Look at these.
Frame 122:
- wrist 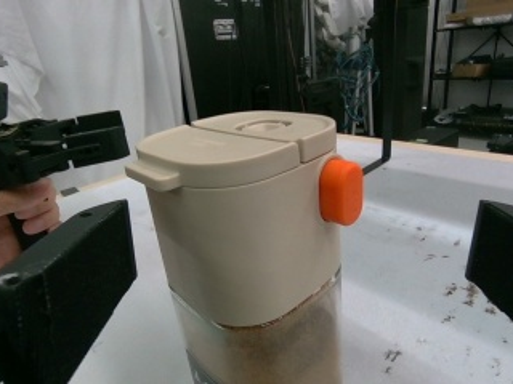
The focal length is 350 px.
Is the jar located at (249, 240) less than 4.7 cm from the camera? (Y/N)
N

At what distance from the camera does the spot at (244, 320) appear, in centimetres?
10.7

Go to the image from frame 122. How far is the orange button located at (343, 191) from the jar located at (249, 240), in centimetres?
3.1

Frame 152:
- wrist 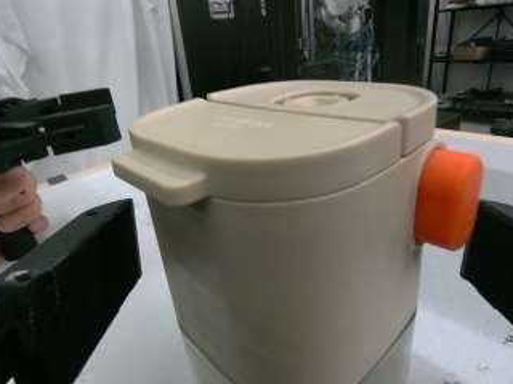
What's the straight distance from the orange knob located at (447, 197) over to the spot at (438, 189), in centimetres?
0.2

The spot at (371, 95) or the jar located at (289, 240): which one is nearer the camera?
jar located at (289, 240)

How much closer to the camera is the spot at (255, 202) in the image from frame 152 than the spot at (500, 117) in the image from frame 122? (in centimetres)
243.5

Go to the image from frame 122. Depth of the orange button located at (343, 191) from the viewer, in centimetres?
10.0

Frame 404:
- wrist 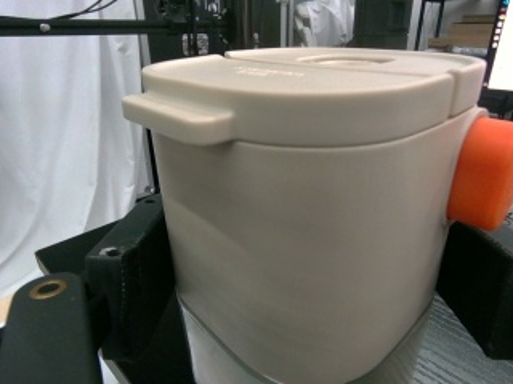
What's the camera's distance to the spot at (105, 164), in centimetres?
165.9

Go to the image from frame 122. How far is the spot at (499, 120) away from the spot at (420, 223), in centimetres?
275.1

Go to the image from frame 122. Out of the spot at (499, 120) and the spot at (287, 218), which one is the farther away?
spot at (499, 120)

